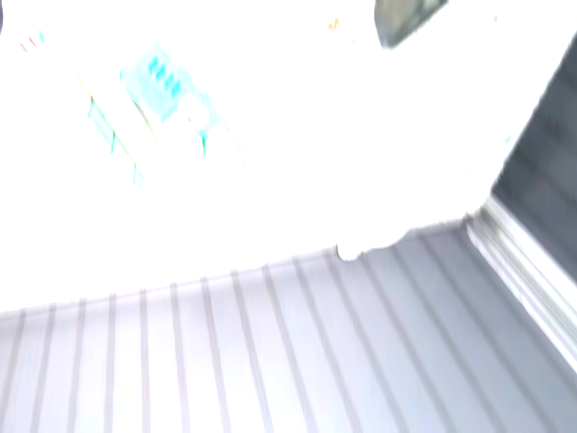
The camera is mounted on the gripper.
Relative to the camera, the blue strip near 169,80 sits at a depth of 374 mm.
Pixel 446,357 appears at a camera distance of 603 mm.
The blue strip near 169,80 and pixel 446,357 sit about 519 mm from each other.
